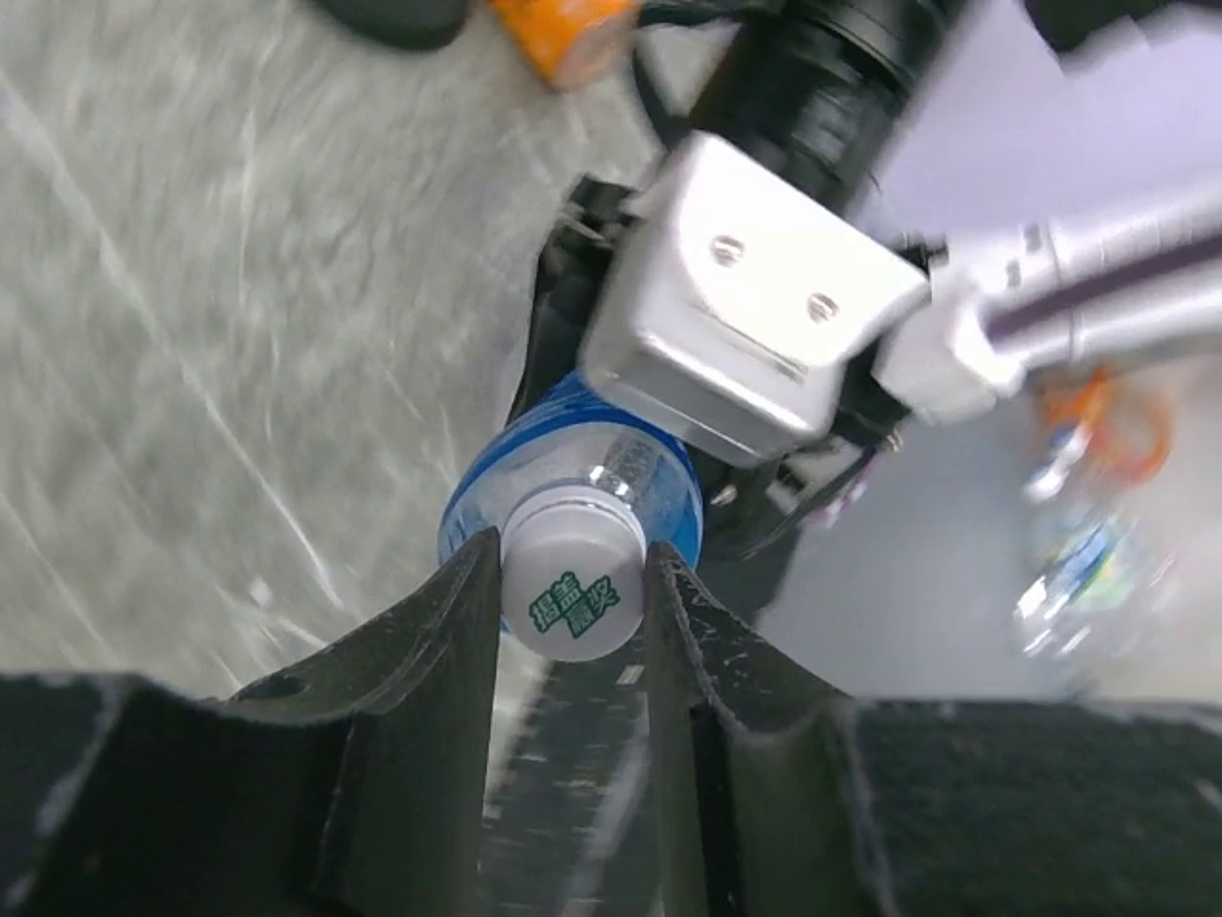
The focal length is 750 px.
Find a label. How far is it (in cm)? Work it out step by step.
Location: (566, 602)
Opposite edges: (540, 633), (606, 575)
Apparent span = sqrt((606 - 540)**2 + (633 - 575)**2) = 88 px
Actual span ~ 1.7 cm
Distance from the camera = focal length * actual span / apparent span = 750 * 1.7 / 88 = 14.5 cm
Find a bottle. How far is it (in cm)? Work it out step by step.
Location: (1083, 612)
Opposite edges: (1083, 689), (1098, 464)
Apparent span = sqrt((1098 - 1083)**2 + (689 - 464)**2) = 225 px
Actual span ~ 22.0 cm
Distance from the camera = focal length * actual span / apparent span = 750 * 22.0 / 225 = 73.3 cm
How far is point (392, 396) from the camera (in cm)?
35.1
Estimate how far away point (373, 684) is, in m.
0.076
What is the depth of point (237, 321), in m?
0.315
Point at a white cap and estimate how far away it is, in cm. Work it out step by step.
Location: (569, 539)
Opposite edges: (574, 486), (574, 660)
Apparent span = 660 - 486 = 174 px
Actual span ~ 3.4 cm
Distance from the camera = focal length * actual span / apparent span = 750 * 3.4 / 174 = 14.7 cm
